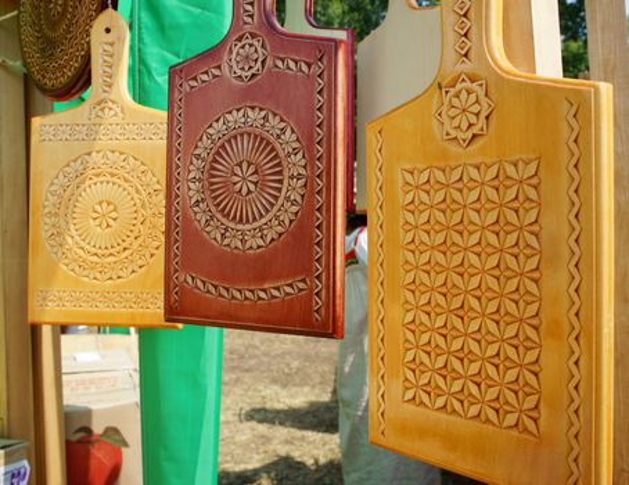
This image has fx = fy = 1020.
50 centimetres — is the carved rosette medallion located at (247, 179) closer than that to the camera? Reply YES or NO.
NO
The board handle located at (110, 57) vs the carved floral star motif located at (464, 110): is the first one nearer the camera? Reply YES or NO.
NO
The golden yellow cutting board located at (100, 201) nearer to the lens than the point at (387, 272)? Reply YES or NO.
NO
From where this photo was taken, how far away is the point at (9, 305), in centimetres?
Looks like 128.0 centimetres.
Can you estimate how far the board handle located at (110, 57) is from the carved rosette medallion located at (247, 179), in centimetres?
About 26.0 centimetres apart.
